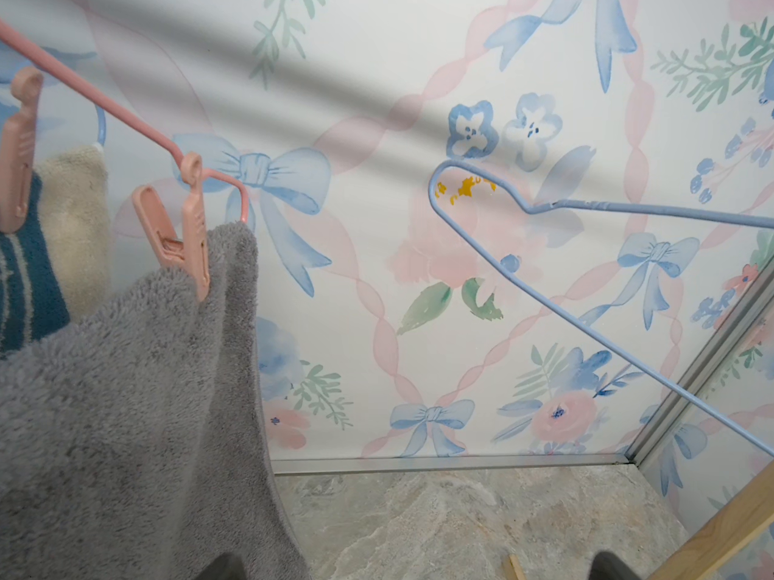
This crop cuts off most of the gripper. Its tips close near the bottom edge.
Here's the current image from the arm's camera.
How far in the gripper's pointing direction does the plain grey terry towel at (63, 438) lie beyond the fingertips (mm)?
approximately 51 millimeters
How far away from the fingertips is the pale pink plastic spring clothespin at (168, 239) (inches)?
approximately 7.5 inches
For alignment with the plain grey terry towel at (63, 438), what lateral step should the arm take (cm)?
12.5 centimeters to the left
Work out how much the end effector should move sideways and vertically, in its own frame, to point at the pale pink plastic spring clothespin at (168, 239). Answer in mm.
124 millimeters to the left and 36 millimeters up
